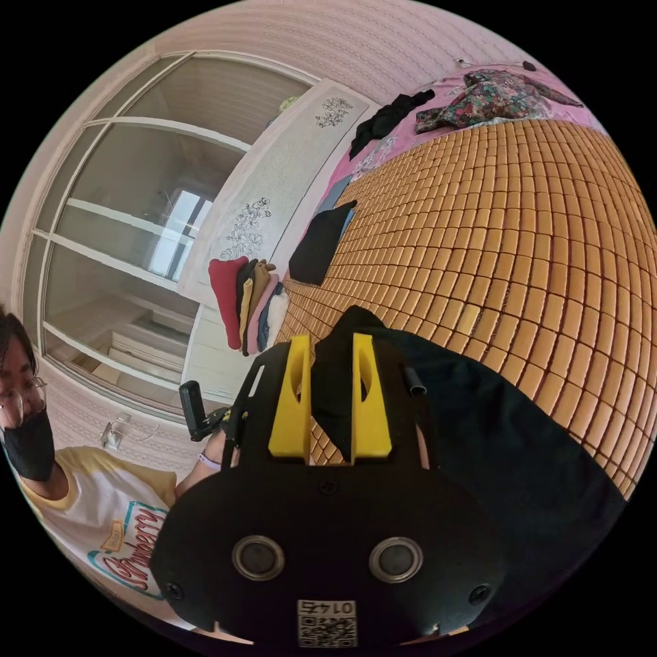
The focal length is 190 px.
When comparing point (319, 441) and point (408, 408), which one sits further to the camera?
point (319, 441)

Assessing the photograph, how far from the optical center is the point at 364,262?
418mm

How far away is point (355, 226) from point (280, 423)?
1.891ft

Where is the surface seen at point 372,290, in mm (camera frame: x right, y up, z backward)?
(85, 86, -361)

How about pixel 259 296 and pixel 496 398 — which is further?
pixel 259 296

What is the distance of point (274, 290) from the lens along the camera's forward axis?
2.378ft

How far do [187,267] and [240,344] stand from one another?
0.59 meters

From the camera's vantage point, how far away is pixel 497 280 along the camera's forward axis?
173 mm

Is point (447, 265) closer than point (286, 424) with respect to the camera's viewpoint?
No

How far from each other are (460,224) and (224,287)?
27.95 inches

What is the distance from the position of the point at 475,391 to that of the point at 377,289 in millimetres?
246

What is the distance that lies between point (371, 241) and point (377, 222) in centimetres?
6.0

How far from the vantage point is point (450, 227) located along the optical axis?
9.64 inches

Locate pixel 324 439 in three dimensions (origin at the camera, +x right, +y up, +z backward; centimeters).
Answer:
(-0.8, -19.4, -33.0)

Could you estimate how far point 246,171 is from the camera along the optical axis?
2.524 feet

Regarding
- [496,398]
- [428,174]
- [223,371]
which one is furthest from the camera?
[223,371]

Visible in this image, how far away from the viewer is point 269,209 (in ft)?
2.90

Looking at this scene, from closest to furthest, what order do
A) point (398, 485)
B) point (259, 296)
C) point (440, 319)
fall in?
point (398, 485) < point (440, 319) < point (259, 296)

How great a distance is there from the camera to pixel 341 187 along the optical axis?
0.73m

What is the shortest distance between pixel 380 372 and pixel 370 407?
1.9 centimetres

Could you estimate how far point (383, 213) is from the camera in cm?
41.1

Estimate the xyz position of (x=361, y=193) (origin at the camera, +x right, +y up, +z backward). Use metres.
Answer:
(0.114, 0.500, -0.568)

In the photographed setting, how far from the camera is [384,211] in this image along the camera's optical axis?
411 mm
